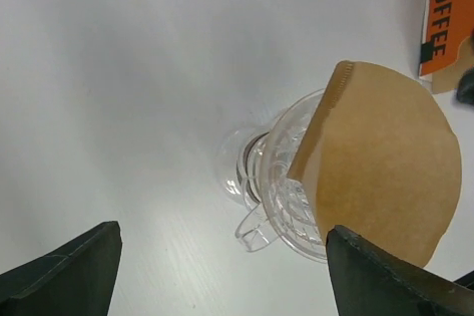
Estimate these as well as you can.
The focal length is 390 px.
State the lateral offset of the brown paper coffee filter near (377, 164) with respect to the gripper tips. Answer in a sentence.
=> The TCP must translate sideways to align with the brown paper coffee filter near (377, 164), by 0.078 metres to the right.
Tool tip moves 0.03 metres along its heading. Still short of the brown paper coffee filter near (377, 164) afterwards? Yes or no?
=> Yes
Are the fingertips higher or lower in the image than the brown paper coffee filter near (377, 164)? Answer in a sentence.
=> In the image, the fingertips appear lower than the brown paper coffee filter near (377, 164).
